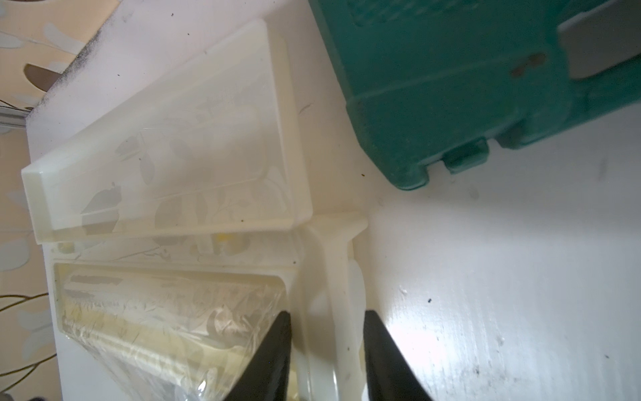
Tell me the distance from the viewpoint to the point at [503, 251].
4.9 in
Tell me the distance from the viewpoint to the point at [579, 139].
4.3 in
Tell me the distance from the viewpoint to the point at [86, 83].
14.3 in
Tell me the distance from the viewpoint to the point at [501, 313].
5.0 in
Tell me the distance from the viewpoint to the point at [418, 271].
5.8 in
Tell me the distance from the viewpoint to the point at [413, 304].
5.9 in
